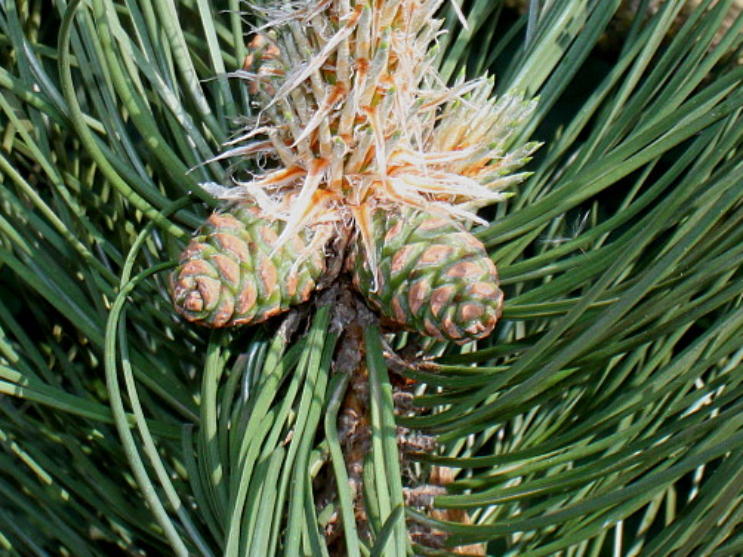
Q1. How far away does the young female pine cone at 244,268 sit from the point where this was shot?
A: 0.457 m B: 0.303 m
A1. B: 0.303 m

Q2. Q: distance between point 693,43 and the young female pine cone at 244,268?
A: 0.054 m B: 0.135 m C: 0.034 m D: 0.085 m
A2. D: 0.085 m

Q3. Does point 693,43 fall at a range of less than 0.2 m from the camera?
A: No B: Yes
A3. A: No

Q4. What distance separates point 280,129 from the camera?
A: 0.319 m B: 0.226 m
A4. A: 0.319 m

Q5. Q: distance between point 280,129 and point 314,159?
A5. 0.008 m

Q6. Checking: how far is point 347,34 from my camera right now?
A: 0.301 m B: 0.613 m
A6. A: 0.301 m

